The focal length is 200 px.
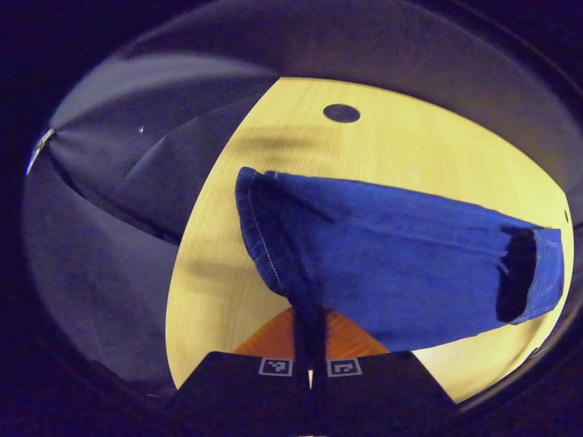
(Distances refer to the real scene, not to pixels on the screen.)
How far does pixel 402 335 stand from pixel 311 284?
109mm

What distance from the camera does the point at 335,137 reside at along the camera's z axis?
22.5 cm

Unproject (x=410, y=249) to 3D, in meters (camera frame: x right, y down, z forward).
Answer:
(0.118, 0.035, 0.165)

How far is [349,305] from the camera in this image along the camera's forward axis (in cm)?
15.0

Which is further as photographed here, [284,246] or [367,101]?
[367,101]

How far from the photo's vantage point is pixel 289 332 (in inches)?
3.74

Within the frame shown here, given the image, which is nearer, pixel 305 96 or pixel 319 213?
pixel 319 213

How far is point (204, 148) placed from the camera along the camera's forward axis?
334 millimetres

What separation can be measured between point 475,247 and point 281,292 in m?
0.232

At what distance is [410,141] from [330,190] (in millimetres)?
164

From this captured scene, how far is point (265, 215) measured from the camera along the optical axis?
188 millimetres

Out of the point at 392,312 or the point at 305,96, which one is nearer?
the point at 392,312

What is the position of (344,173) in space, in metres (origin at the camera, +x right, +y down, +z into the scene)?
(0.059, -0.058, 0.207)

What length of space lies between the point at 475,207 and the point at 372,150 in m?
0.159

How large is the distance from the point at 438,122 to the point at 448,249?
25.6cm

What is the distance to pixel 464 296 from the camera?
133mm

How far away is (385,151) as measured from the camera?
0.213 metres

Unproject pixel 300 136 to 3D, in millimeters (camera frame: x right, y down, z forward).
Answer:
(9, -120, 229)

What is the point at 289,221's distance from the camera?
18.8cm

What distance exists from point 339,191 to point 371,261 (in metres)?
0.082

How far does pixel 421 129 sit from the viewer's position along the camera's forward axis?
22.4 cm
